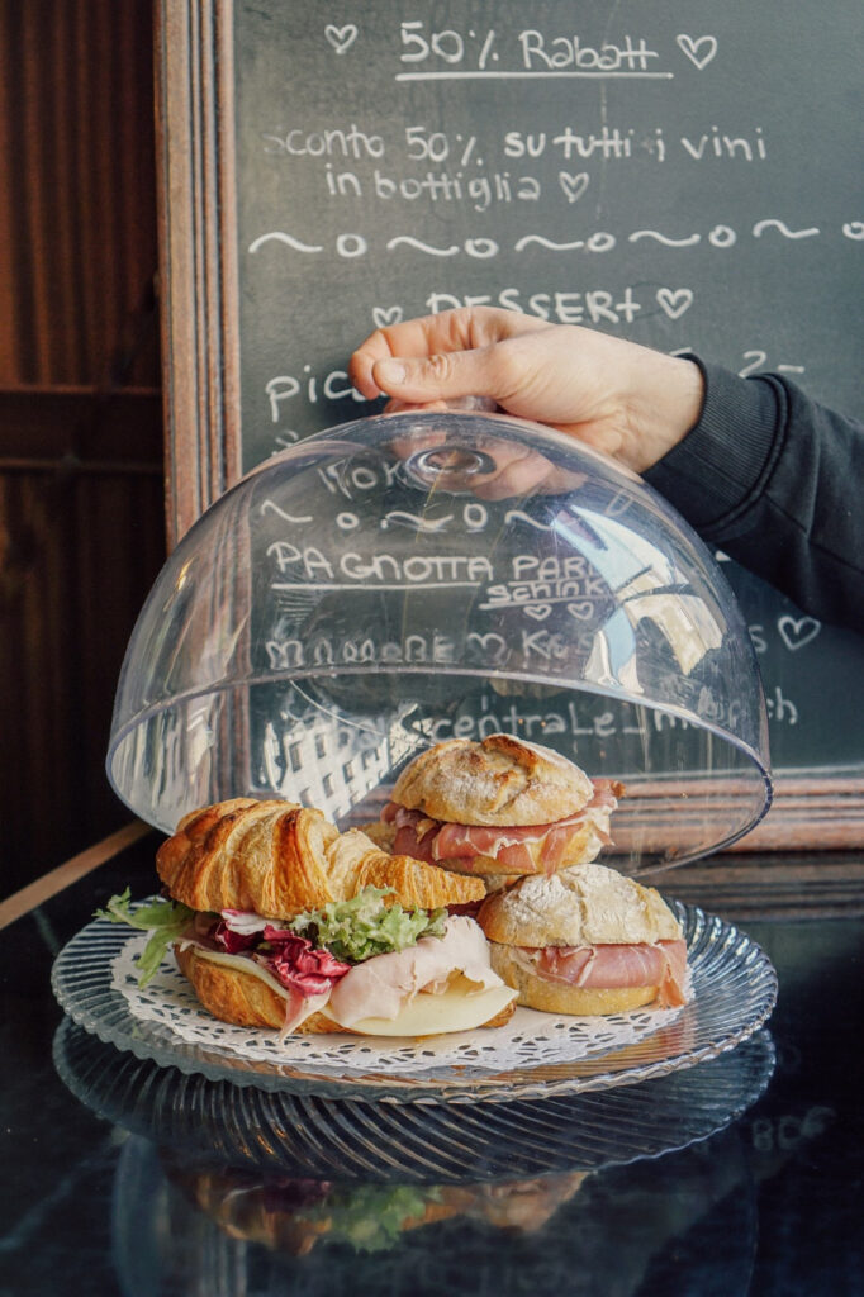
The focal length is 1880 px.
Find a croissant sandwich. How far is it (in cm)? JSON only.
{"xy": [314, 926], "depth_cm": 76.7}
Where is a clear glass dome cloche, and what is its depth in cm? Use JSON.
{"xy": [445, 633], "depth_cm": 82.7}
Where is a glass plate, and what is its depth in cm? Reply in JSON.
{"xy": [649, 1058], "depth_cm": 72.2}
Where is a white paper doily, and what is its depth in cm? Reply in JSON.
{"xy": [380, 1049], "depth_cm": 73.9}
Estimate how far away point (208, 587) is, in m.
0.81
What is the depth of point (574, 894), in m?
0.80
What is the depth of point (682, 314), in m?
1.14
